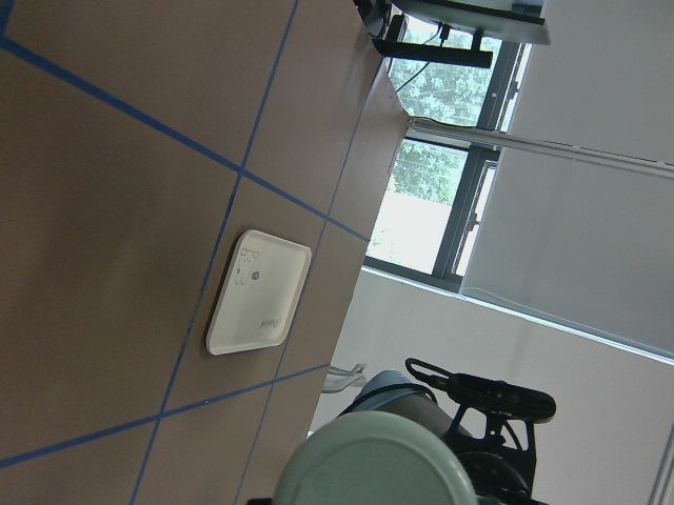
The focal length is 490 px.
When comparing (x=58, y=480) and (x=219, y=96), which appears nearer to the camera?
(x=58, y=480)

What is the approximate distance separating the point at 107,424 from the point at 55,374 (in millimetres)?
121

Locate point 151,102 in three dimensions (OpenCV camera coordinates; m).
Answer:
(-0.203, -0.166, 0.534)

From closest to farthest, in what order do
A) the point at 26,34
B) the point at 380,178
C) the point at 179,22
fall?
the point at 26,34 → the point at 179,22 → the point at 380,178

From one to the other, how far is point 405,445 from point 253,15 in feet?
2.067

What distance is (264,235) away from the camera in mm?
810

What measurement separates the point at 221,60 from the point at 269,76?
0.112 meters

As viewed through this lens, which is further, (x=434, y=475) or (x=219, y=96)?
(x=219, y=96)

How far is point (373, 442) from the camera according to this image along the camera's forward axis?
185 millimetres

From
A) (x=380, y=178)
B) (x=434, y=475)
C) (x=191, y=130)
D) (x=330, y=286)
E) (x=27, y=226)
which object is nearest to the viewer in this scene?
(x=434, y=475)

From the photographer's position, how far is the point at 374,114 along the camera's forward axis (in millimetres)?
1131

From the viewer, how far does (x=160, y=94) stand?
0.544 metres

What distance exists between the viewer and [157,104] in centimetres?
54.4

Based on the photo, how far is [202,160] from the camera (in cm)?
63.3

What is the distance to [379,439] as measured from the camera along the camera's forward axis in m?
0.185

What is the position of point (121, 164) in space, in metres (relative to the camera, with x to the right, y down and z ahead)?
(-0.229, -0.096, 0.519)

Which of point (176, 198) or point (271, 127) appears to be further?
point (271, 127)

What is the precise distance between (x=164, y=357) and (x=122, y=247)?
0.609 ft

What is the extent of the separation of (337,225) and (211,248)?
443 mm

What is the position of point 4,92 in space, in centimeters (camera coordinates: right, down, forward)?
(-27.0, -13.2, 39.5)

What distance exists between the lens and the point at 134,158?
53.2 cm

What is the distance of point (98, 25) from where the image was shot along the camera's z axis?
1.499 feet

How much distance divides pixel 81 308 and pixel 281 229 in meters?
0.405
